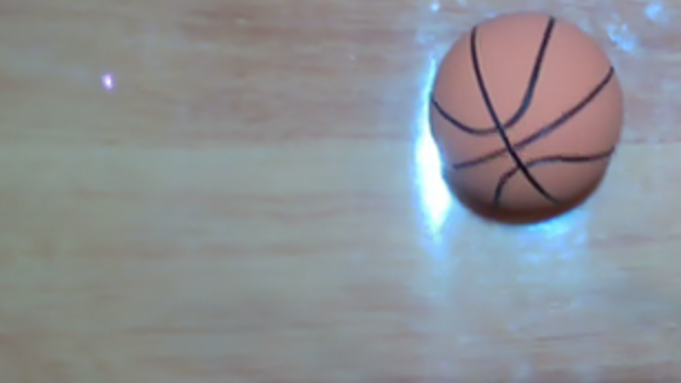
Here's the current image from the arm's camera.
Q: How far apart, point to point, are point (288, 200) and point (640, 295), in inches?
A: 4.9
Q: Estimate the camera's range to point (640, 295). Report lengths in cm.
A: 32.8
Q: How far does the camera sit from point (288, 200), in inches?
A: 13.7
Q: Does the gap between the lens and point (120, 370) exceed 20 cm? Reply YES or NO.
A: YES.
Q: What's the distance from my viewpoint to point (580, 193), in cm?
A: 30.2
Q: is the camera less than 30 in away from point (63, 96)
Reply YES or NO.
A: YES.
